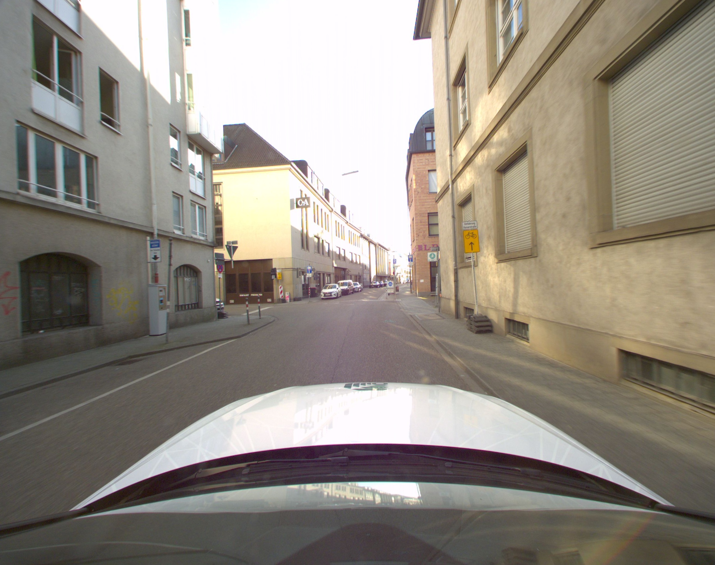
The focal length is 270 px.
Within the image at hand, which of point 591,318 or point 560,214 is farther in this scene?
point 560,214

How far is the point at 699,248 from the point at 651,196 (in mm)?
910

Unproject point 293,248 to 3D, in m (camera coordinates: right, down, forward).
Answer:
(-6.39, -2.97, 24.71)

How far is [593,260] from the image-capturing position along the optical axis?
3.73 metres

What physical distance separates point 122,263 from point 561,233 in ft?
36.5

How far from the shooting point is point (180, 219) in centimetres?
1080

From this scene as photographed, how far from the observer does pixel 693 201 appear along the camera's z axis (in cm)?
270

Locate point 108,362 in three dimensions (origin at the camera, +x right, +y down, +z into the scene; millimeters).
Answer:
(-5780, 1829, 6087)

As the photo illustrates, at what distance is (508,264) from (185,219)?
1188cm

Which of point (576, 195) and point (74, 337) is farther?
point (74, 337)

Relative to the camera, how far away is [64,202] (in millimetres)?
6669

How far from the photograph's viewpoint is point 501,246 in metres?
6.50

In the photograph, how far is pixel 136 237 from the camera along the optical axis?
8624 millimetres

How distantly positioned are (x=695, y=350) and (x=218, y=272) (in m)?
15.6

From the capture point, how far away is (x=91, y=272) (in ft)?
24.4

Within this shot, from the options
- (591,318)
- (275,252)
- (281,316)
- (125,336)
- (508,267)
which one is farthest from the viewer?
(275,252)

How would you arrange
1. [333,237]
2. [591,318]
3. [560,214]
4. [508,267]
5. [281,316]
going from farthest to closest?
[333,237] → [281,316] → [508,267] → [560,214] → [591,318]

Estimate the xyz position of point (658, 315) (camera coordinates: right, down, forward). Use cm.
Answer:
(323, 38, 292)

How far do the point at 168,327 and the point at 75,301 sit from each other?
2892 millimetres

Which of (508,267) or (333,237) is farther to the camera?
(333,237)

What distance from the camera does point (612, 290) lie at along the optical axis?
345cm

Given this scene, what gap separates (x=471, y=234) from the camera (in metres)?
7.32

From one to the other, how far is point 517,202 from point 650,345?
3824mm
